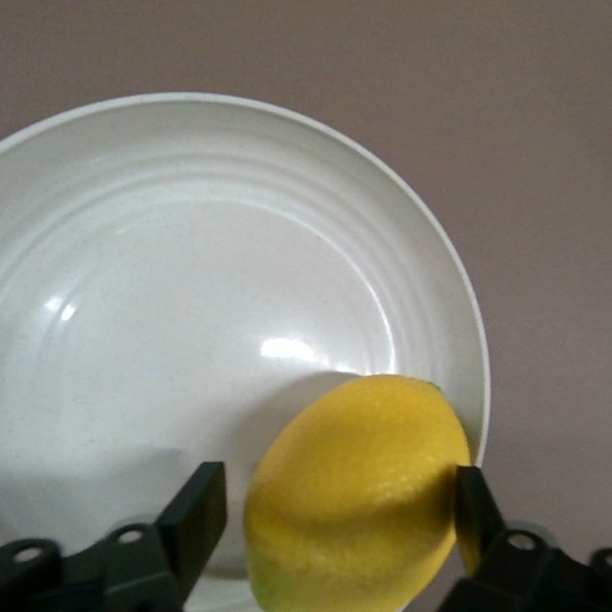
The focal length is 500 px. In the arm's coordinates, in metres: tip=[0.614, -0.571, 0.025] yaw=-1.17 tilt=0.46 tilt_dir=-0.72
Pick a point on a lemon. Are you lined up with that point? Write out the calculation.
Lemon: at (349, 500)
Going straight down, the gripper lands at: (338, 498)
Offset right in the image ≈ -0.006 m (measured in the arm's xy plane; from this camera angle, the point appears right of the landing spot)
Offset up in the image ≈ 0.006 m
Image right, in the arm's axes = (cos(yaw), sin(yaw)) = (cos(-1.17), sin(-1.17)) = (0.390, -0.921)
Image up, in the arm's axes = (-sin(yaw), cos(yaw)) = (0.921, 0.390)
Move = offset right × image right + offset up × image up = -0.006 × (0.390, -0.921) + 0.006 × (0.921, 0.390) = (0.003, 0.008) m
Goal = tip + move = (0.614, -0.571) + (0.003, 0.008) = (0.617, -0.563) m
Length of the move = √(0.003² + 0.008²) = 0.009 m
Lined up (within 0.02 m)? 0.009 < 0.02, so yes
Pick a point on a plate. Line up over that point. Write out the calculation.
Plate: at (185, 262)
Going straight down, the gripper lands at: (338, 498)
Offset right in the image ≈ -0.048 m
Offset up in the image ≈ 0.081 m
Image right, in the arm's axes = (cos(yaw), sin(yaw)) = (cos(-1.17), sin(-1.17)) = (0.390, -0.921)
Image up, in the arm's axes = (-sin(yaw), cos(yaw)) = (0.921, 0.390)
Move = offset right × image right + offset up × image up = -0.048 × (0.390, -0.921) + 0.081 × (0.921, 0.390) = (0.056, 0.076) m
Goal = tip + move = (0.614, -0.571) + (0.056, 0.076) = (0.670, -0.495) m
Length of the move = √(0.056² + 0.076²) = 0.094 m
Lined up before the move (within 0.02 m)? 0.094 ≥ 0.02, so no
